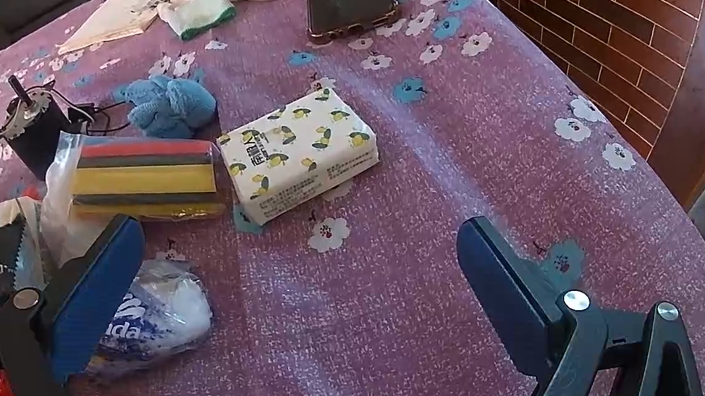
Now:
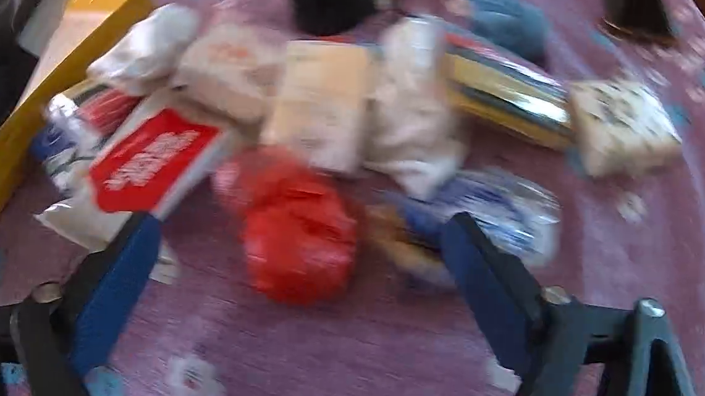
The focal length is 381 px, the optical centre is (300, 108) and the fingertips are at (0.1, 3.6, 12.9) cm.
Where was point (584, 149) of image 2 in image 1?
[240, 203]
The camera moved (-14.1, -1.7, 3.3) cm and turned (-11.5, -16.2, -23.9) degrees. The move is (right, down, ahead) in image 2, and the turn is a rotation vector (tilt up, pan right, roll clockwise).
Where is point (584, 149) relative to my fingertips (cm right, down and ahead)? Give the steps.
Match in image 1: (240, 203)
Lens distortion: too large to triangulate
Estimated depth: about 16.3 cm
Right of the camera: about 15.4 cm
Down from the camera: about 2.3 cm
Offset = (right, down, depth) - fingertips = (15.4, 2.3, 16.3) - (0.1, 3.6, 12.9) = (15.3, -1.3, 3.4) cm
Between the fingers? no
